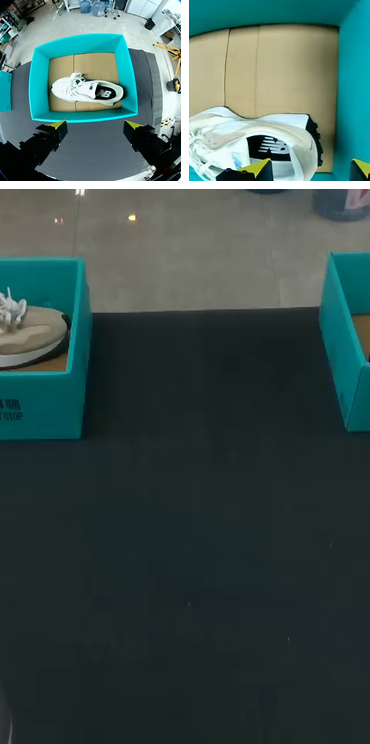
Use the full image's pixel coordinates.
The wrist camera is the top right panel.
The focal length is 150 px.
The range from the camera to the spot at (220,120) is 211 millimeters.
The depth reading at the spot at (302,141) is 160 millimeters.
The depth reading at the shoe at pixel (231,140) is 165 millimeters.
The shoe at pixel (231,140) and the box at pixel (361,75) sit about 173 millimeters from each other.
